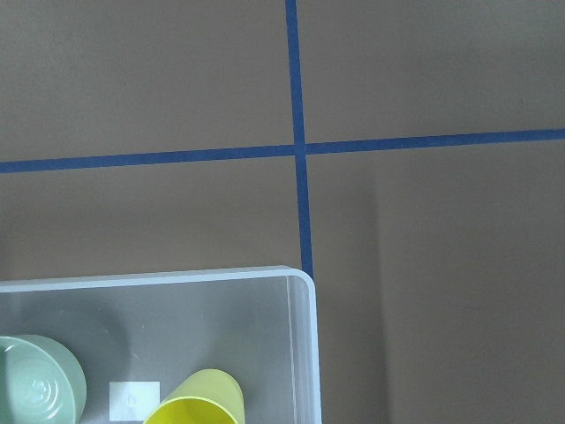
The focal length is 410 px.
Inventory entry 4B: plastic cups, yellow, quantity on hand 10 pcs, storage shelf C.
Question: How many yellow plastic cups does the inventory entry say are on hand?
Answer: 10 pcs

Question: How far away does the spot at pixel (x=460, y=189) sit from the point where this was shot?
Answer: about 370 mm

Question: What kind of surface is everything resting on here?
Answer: A grey-brown surface with crossing blue lines

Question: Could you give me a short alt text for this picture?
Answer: A light-coloured tray holding a pale green round dish and a yellow cup sits on a grey-brown surface marked with blue lines.

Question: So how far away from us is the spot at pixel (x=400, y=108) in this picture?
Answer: about 371 mm

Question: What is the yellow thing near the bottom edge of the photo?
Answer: It looks like a yellow cup lying on its side.

